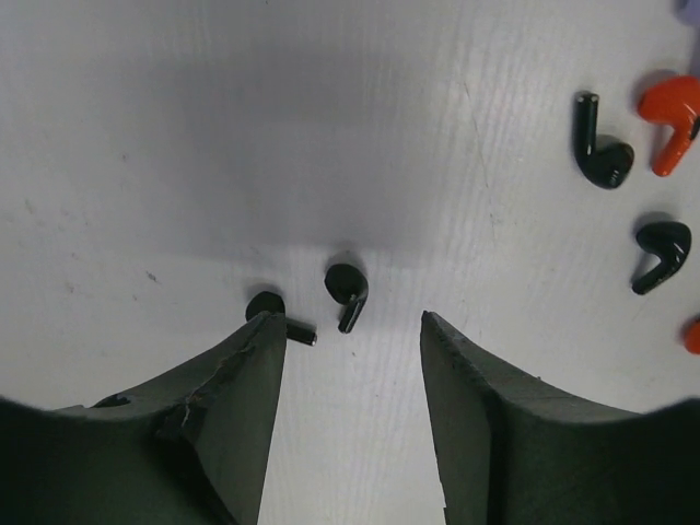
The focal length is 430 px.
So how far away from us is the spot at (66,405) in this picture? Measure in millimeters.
205 millimeters
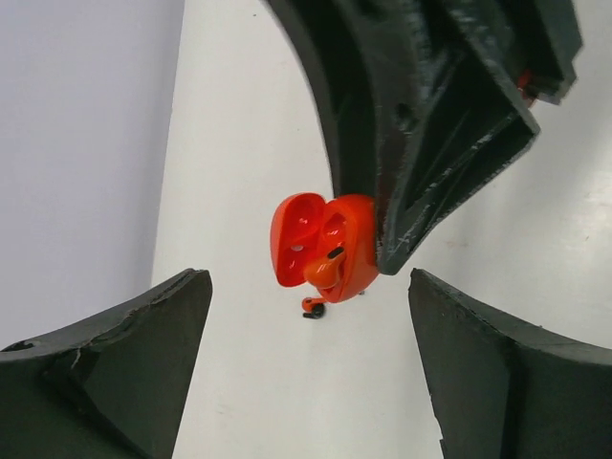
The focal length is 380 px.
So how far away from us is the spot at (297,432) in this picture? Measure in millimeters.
432 millimeters
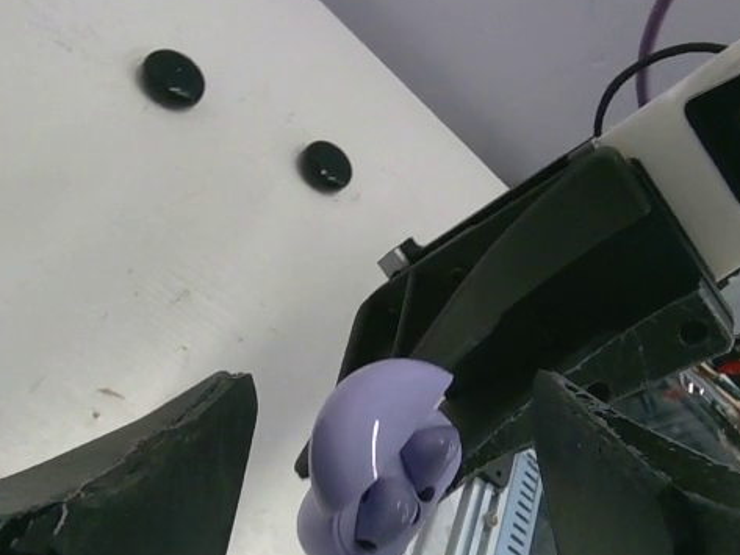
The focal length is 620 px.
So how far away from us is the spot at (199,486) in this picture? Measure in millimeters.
110 millimeters
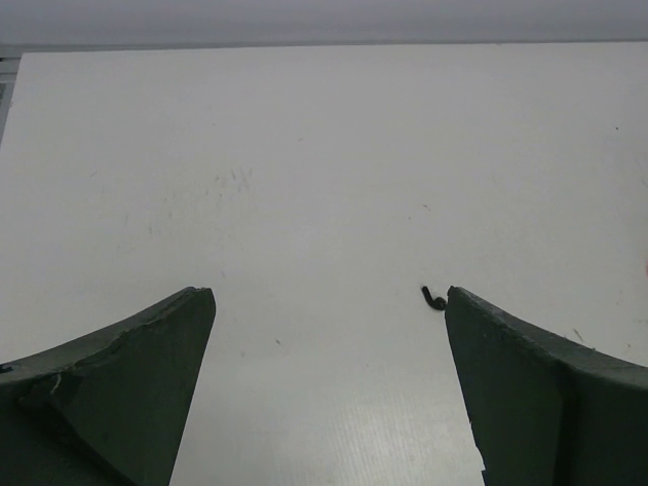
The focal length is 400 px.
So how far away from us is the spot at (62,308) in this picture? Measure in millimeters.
385 millimeters
